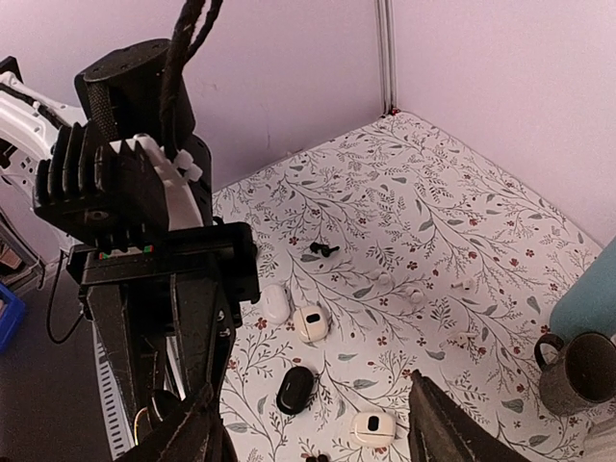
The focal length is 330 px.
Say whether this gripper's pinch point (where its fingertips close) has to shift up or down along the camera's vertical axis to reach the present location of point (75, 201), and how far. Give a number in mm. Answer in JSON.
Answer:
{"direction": "up", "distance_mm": 60}

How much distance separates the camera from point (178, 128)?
0.574 feet

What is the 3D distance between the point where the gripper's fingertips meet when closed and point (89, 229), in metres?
0.09

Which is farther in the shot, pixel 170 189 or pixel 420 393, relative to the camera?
pixel 170 189

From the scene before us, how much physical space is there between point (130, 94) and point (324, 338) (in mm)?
389

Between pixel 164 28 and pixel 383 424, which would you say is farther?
pixel 164 28

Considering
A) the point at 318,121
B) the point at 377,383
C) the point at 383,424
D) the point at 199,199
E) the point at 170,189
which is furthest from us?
the point at 318,121

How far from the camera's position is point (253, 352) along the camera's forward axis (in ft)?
1.46

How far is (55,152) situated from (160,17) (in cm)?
59.3

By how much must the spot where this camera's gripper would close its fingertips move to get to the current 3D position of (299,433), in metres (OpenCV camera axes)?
(-0.013, 0.203, 0.263)

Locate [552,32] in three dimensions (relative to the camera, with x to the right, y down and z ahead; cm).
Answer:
(39.2, -31.6, 36.0)

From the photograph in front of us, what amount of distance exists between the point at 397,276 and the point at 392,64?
586 millimetres

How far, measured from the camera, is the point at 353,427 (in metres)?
0.34

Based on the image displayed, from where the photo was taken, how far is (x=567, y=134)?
43.1 centimetres

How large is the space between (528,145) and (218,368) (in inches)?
25.40

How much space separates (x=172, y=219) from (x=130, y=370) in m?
0.07

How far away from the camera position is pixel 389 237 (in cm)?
54.4

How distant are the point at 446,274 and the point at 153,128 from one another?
0.45 m

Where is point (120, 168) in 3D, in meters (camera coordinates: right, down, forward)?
(-0.050, -0.016, 0.077)

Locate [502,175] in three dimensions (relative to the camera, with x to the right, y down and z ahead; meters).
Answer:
(0.406, -0.111, 0.600)

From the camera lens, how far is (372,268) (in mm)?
510

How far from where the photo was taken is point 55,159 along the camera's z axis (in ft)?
0.23

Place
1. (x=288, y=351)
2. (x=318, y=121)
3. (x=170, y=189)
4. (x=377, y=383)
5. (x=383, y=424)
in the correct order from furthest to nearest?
1. (x=318, y=121)
2. (x=288, y=351)
3. (x=377, y=383)
4. (x=383, y=424)
5. (x=170, y=189)

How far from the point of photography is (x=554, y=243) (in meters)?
0.47

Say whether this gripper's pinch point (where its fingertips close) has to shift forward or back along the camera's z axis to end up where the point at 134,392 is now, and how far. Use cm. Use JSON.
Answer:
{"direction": "forward", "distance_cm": 1.8}

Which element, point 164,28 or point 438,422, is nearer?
point 438,422

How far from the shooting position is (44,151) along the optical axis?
0.713ft
